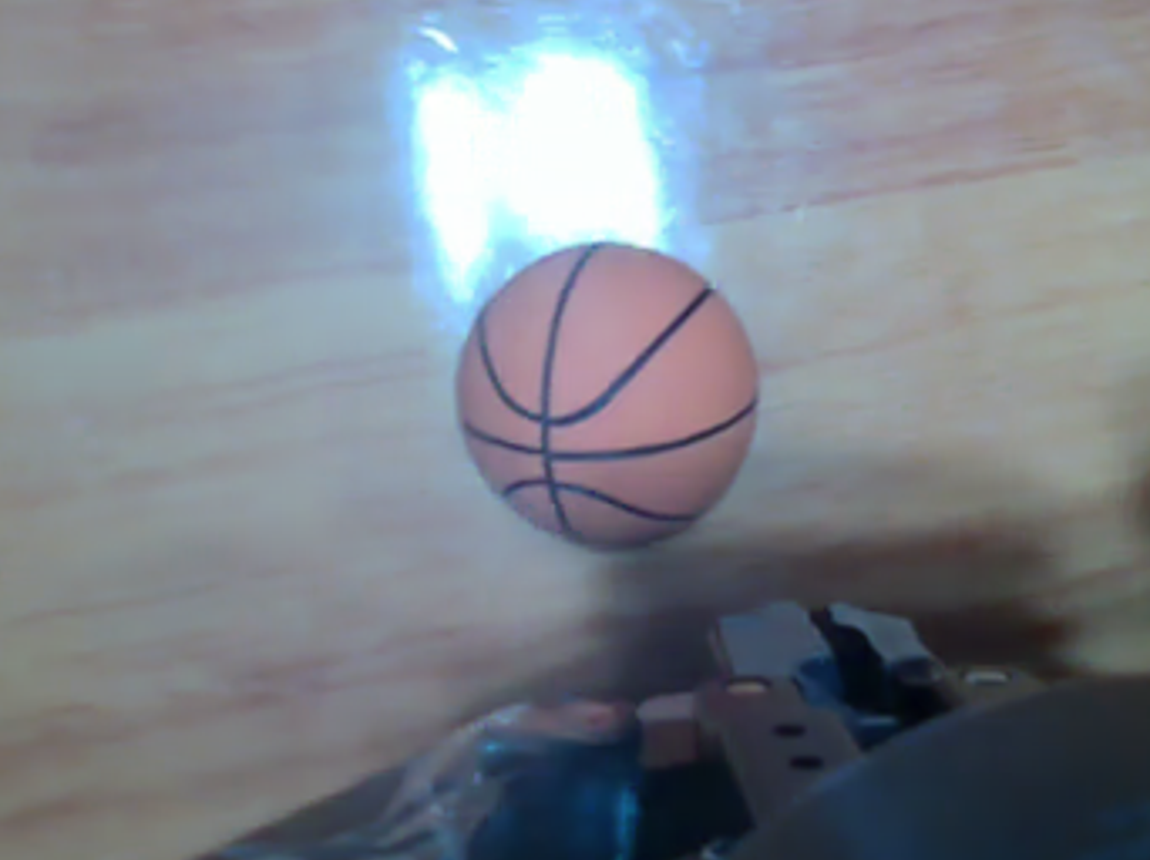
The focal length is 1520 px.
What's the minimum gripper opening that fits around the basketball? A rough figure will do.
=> About 2 inches
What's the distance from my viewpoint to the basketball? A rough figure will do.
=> About 11 inches
